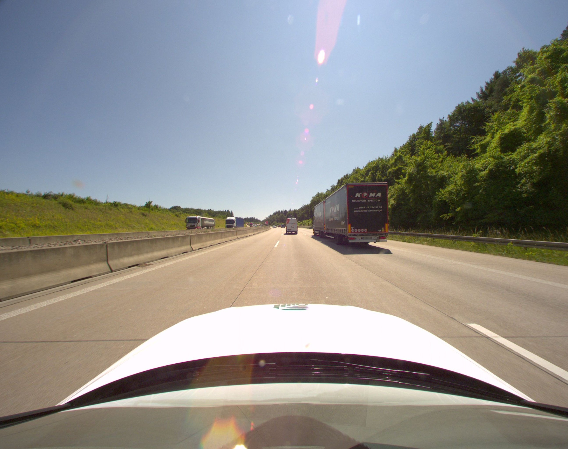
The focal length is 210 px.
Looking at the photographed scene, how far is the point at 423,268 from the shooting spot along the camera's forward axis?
7.27 m

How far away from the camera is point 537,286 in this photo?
504cm

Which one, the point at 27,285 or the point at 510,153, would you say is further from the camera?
the point at 510,153

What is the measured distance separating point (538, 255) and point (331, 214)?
534 inches

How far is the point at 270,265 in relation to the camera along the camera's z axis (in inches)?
323

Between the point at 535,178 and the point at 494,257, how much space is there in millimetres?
5760

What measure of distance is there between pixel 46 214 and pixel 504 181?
48363 millimetres

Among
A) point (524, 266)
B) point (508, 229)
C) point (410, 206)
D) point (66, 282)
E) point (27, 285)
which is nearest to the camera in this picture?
point (27, 285)

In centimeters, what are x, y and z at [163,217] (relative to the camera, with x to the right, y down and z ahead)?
(-3452, -164, 5895)

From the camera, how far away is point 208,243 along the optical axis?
1612 centimetres

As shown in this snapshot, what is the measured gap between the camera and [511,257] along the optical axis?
925cm

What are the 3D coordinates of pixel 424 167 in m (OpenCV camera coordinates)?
(14.77, -5.92, 22.99)

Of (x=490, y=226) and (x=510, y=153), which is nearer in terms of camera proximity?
(x=510, y=153)

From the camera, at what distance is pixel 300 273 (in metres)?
6.79

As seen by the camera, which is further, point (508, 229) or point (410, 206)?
point (410, 206)

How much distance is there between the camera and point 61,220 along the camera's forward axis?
29.3 m

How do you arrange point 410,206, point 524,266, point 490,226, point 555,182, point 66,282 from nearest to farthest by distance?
point 66,282 → point 524,266 → point 555,182 → point 490,226 → point 410,206

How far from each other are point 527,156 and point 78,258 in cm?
2182

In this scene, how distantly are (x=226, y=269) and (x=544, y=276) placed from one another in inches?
381

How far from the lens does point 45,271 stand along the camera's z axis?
538cm

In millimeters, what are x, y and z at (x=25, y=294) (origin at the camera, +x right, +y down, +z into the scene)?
(-5994, 1610, 4859)

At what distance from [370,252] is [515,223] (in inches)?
356

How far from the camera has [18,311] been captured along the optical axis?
3953mm
